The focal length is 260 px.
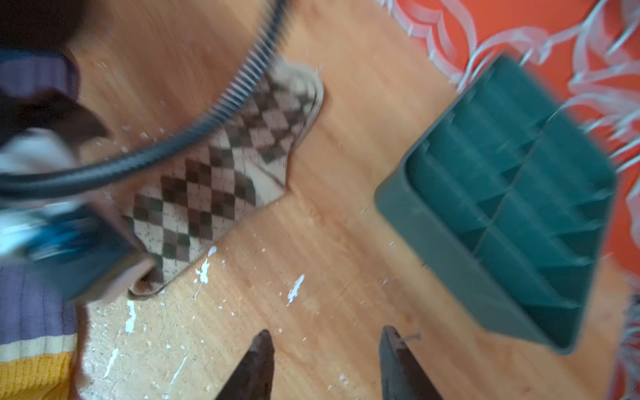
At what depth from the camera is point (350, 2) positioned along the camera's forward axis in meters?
0.432

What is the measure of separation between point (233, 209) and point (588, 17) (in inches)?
19.19

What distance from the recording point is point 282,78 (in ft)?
1.125

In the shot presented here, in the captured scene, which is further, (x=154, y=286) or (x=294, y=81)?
(x=294, y=81)

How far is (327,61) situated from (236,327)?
13.35 inches

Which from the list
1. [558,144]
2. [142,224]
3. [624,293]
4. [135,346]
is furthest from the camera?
[624,293]

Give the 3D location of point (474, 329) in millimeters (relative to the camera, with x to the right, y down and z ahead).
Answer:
(186, 146, 307)

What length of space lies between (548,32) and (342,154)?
1.088 ft

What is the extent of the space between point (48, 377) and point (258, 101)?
0.955 ft

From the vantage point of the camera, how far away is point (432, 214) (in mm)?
243

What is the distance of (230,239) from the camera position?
0.267 metres

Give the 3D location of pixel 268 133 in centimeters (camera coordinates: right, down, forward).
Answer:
(-6.0, -7.5, 30.9)

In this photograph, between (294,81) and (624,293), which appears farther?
(624,293)

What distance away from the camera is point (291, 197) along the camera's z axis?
297 millimetres

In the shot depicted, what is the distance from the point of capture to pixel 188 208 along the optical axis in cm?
26.1

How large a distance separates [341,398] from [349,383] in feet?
0.045

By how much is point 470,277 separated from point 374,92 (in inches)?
10.49

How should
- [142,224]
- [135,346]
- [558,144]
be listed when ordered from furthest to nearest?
1. [558,144]
2. [142,224]
3. [135,346]

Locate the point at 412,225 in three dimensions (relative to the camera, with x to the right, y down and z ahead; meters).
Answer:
(0.102, 0.025, 0.279)

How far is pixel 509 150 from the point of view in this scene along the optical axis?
0.326 m

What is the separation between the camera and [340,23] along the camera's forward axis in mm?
408

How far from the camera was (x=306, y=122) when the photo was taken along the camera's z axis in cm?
33.2

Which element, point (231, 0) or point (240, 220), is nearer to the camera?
point (240, 220)
